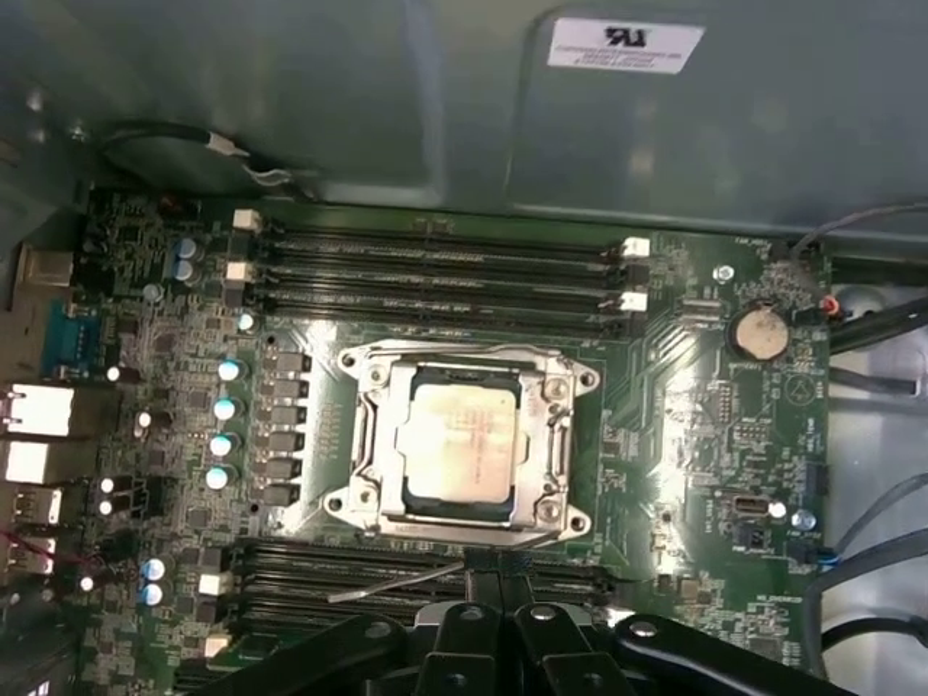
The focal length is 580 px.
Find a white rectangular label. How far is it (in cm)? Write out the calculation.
Location: (601, 44)
Opposite edges: (552, 41), (693, 50)
Apparent size = √((693 - 552)² + (50 - 41)²) = 141 px
Real size ≈ 3.0 cm
Distance = focal length × real size / apparent size = 580 × 3.0 / 141 = 12.3 cm
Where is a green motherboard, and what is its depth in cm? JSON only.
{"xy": [701, 474], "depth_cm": 22.6}
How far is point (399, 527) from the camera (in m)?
0.224
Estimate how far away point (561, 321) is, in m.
0.229
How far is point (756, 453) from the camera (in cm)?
22.6
